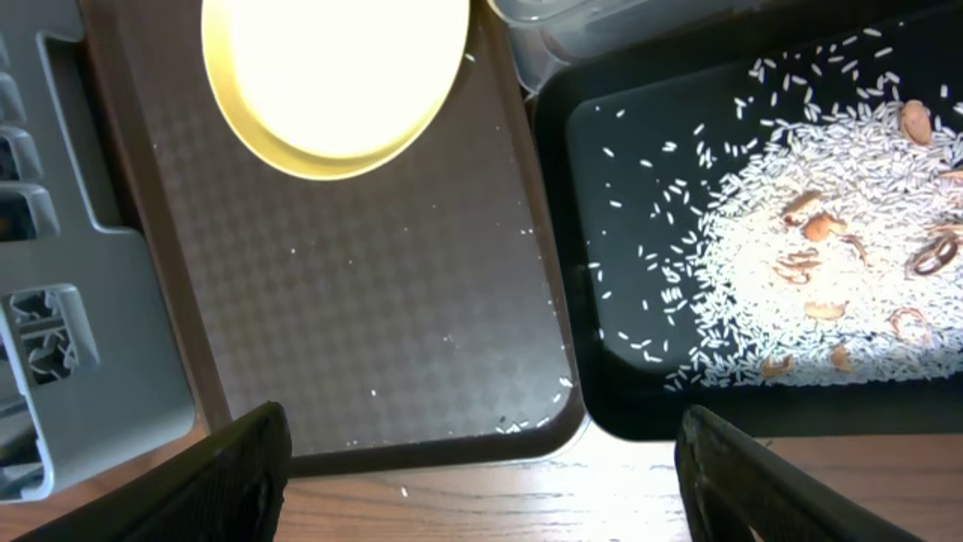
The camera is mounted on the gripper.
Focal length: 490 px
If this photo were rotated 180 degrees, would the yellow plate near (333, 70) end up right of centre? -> Yes
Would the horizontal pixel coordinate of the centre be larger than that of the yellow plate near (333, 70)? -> Yes
